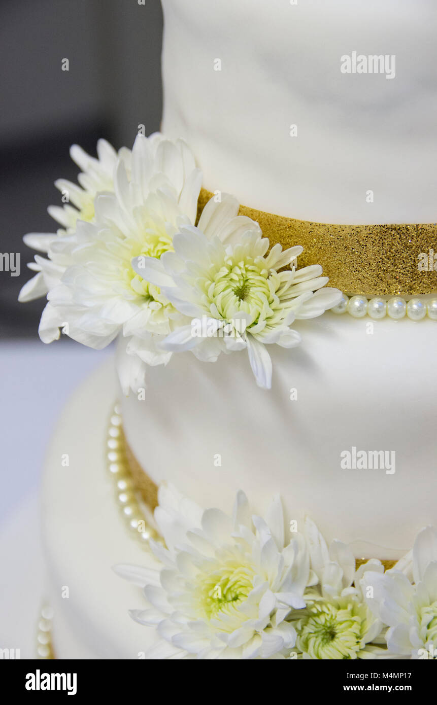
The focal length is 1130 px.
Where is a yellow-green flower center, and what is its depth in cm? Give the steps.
Position in the image: (245, 290)
Endpoints: (205, 280), (279, 300)
Apparent size = sqrt((279 - 205)**2 + (300 - 280)**2) = 77 px
Real size ~ 2.8 cm
Distance = focal length * real size / apparent size = 1130 * 2.8 / 77 = 41.1 cm
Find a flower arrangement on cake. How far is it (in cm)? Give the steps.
Position in the image: (166, 266)
Endpoints: (28, 235), (313, 316)
Apparent size = sqrt((313 - 28)**2 + (316 - 235)**2) = 296 px
Real size ~ 11.0 cm
Distance = focal length * real size / apparent size = 1130 * 11.0 / 296 = 42.0 cm
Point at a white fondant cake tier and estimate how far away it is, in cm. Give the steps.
Position in the image: (89, 536)
Endpoints: (82, 383), (97, 656)
Apparent size = sqrt((97 - 82)**2 + (656 - 383)**2) = 273 px
Real size ~ 12.1 cm
Distance = focal length * real size / apparent size = 1130 * 12.1 / 273 = 50.1 cm
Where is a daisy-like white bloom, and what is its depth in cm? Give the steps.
Position in the image: (113, 247)
Endpoints: (79, 341), (177, 142)
Apparent size = sqrt((177 - 79)**2 + (341 - 142)**2) = 222 px
Real size ~ 8.4 cm
Distance = focal length * real size / apparent size = 1130 * 8.4 / 222 = 42.8 cm
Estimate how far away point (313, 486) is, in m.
0.43
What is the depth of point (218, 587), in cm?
42.7
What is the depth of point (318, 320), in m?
0.42
